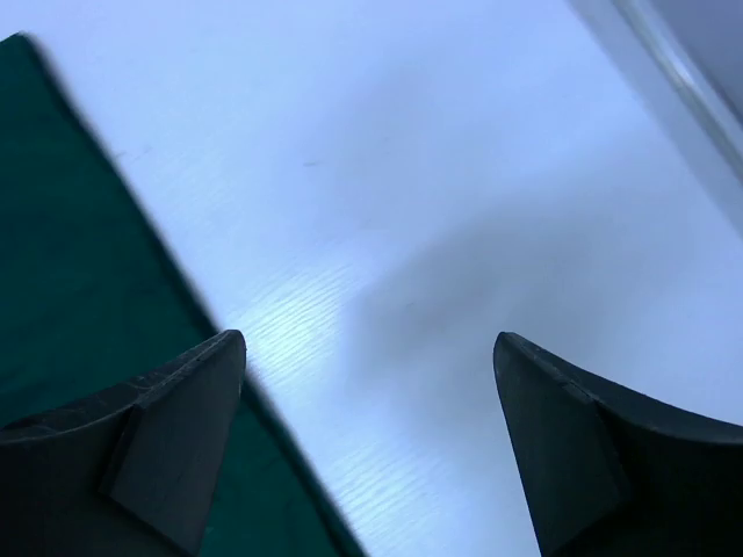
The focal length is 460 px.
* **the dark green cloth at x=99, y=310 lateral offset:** 0.160 metres left
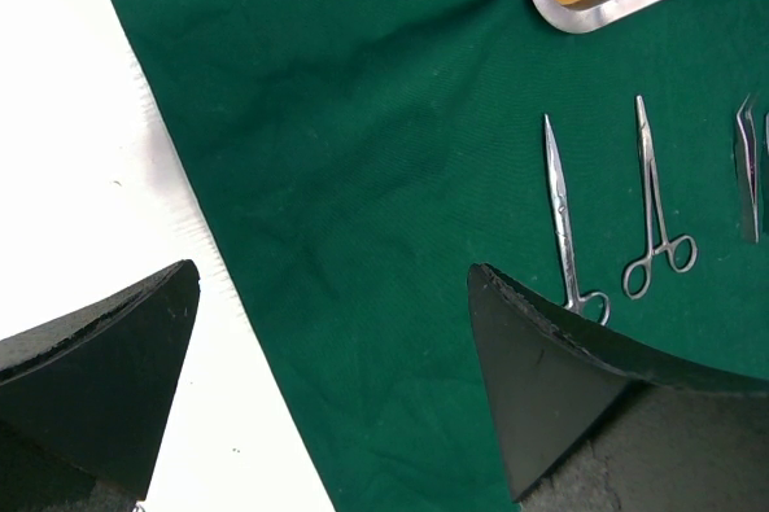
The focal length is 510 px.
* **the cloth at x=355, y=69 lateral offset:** 0.005 metres right
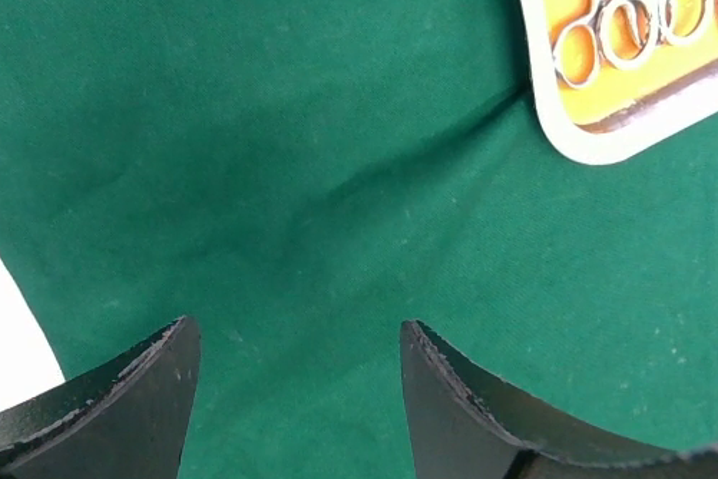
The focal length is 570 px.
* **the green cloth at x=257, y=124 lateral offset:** 0.017 metres left
